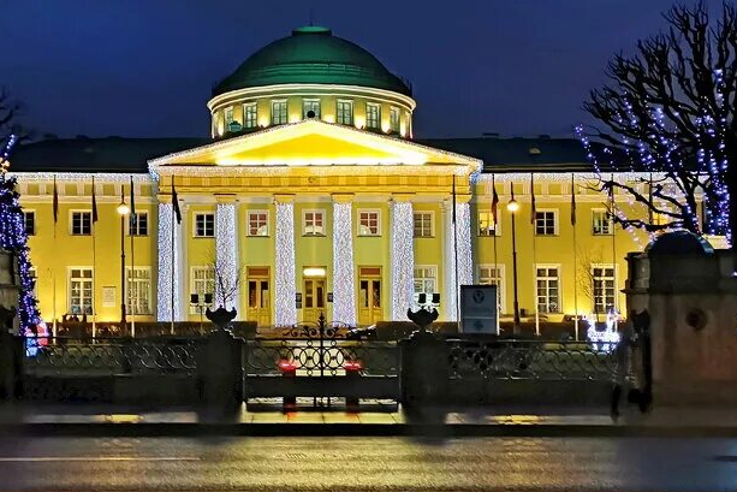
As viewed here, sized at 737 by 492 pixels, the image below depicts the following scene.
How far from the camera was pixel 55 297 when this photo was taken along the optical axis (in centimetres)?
7711

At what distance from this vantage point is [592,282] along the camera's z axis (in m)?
79.3

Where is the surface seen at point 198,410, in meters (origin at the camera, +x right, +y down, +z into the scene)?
(-2.79, 2.71, 21.43)

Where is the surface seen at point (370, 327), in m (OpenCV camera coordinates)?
(0.10, 3.84, 61.46)

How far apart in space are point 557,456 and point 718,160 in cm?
3021

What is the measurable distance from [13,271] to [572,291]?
194ft

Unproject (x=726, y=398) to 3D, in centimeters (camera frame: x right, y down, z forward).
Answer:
(613, 262, 2273)

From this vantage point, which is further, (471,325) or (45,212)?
(45,212)

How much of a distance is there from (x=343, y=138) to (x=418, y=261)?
342 inches

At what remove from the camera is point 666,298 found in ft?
74.6

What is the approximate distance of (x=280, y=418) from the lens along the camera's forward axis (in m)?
20.2

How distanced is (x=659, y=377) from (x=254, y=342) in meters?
8.02

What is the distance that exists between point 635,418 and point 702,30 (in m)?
26.0

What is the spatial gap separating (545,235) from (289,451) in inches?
2579

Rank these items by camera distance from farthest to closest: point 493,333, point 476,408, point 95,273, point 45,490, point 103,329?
point 95,273 → point 103,329 → point 493,333 → point 476,408 → point 45,490

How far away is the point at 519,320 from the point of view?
69.2 meters

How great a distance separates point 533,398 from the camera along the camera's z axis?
22.9 m

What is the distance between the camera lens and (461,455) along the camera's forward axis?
1540 centimetres

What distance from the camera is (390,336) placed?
166 ft

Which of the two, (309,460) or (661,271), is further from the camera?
(661,271)

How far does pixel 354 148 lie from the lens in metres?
77.1

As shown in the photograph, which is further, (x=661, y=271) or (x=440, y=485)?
(x=661, y=271)

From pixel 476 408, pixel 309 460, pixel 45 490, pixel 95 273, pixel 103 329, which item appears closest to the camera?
pixel 45 490
